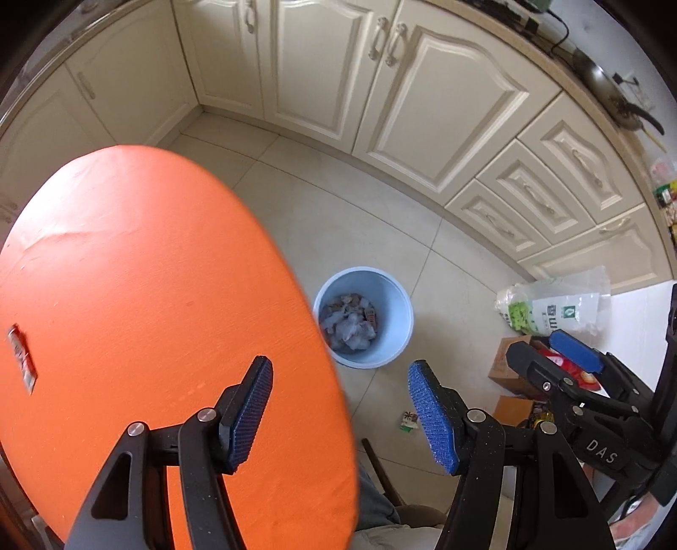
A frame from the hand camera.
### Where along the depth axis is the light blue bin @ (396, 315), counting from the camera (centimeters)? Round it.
Roughly 74 centimeters from the viewpoint.

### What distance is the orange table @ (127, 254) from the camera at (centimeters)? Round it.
17 centimeters from the camera.

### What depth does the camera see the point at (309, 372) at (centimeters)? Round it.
18 centimeters, roughly.

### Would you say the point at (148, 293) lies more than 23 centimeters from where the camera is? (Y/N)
N

